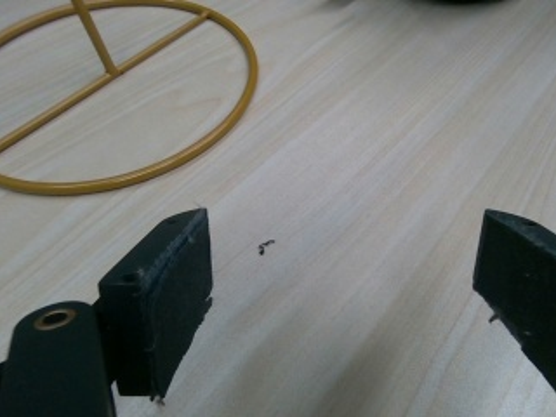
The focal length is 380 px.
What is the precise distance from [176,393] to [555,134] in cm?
20.8

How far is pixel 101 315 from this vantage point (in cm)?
6.9

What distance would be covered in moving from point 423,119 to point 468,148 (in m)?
0.028

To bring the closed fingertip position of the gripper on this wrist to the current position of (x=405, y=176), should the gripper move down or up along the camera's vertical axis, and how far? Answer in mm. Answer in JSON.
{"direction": "up", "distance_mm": 22}

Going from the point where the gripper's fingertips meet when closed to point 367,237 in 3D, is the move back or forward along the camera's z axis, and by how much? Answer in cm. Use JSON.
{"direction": "forward", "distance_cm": 4.2}

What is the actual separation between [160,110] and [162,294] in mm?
149

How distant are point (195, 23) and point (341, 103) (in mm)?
113

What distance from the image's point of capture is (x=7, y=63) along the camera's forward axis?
22.8cm

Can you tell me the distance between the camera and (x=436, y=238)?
152mm

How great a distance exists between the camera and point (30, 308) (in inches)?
5.71

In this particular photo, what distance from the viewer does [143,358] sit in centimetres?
7.0

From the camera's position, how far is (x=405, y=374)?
124 millimetres

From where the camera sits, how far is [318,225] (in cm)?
15.8

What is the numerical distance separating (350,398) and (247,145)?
11.9 centimetres

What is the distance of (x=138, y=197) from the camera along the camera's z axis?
0.171 m

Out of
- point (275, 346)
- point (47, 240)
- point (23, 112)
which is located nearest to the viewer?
point (275, 346)

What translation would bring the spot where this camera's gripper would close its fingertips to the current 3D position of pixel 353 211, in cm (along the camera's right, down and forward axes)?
(1.3, -0.6, 4.9)

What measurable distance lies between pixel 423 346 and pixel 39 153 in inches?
7.46

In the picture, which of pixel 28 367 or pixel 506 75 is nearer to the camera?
pixel 28 367

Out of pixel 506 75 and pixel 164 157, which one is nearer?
pixel 164 157

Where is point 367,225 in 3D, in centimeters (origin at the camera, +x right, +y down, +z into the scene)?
(3.8, 0.7, 15.7)

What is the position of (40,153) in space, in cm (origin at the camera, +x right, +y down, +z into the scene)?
(-11.2, -2.6, 18.8)

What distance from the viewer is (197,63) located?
0.221 m

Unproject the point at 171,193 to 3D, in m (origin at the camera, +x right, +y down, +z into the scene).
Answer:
(-0.047, -0.007, 0.171)

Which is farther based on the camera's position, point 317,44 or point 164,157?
point 317,44

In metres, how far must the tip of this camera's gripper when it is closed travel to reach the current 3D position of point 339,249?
0.041

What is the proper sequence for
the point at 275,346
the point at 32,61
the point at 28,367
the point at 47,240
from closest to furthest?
the point at 28,367, the point at 275,346, the point at 47,240, the point at 32,61
